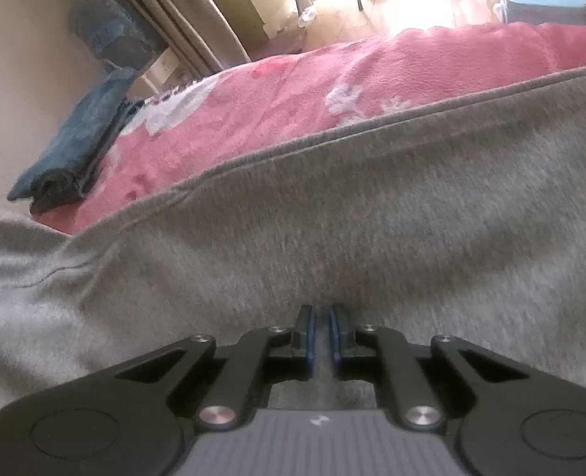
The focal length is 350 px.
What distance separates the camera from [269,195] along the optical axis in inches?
6.24

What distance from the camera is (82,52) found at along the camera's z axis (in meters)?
1.10

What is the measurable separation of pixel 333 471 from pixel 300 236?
113 millimetres

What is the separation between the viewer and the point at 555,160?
0.12 m

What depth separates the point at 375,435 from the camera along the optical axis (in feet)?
0.16

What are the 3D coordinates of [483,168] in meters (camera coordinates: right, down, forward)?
(0.079, -0.030, 0.128)

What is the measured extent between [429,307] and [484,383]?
71mm

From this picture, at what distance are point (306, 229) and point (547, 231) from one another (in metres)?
0.10

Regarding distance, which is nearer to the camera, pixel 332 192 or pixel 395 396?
pixel 395 396

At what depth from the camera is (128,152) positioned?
33.8cm

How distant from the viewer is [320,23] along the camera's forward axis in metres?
1.49

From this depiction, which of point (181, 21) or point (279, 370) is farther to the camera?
point (181, 21)

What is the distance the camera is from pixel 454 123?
134 millimetres

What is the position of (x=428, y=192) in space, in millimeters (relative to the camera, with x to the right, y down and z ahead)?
(56, -19, 134)

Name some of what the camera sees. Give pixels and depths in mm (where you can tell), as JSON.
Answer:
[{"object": "pink blanket", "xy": [295, 85]}, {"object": "grey garment", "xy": [407, 207], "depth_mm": 135}]

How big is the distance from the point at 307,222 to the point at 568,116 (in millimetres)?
136

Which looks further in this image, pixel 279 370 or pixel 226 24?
pixel 226 24

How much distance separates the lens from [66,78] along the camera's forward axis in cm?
107.2
